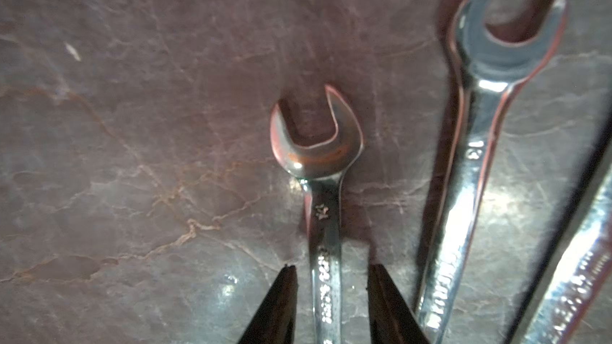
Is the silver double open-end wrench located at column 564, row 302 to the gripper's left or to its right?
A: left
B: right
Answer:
B
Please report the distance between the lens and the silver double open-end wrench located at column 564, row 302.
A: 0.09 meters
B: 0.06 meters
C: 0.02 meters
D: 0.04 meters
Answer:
A
